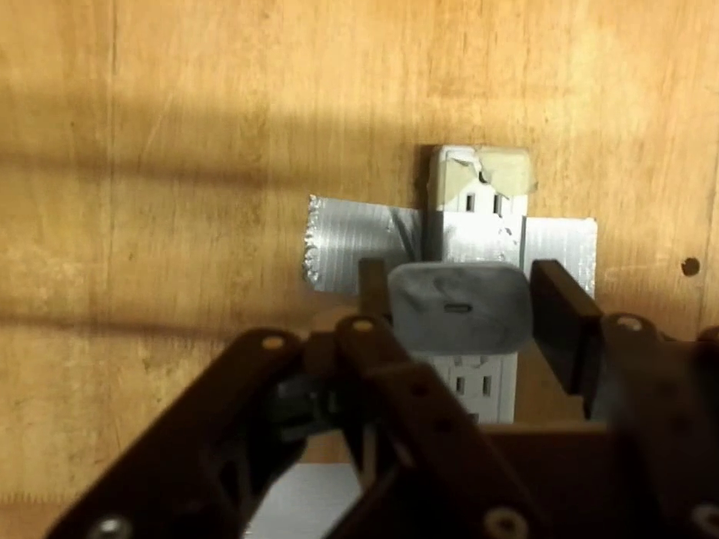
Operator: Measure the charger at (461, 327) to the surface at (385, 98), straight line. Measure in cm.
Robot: roughly 16 centimeters
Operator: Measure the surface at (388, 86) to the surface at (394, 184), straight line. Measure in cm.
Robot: roughly 5 centimeters
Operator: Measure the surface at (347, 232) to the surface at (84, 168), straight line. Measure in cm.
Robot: roughly 13 centimeters
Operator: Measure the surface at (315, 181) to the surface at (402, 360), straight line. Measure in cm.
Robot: roughly 18 centimeters
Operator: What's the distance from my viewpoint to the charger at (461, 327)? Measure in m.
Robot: roughly 0.16 meters
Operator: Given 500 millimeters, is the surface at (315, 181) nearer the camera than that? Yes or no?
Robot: yes
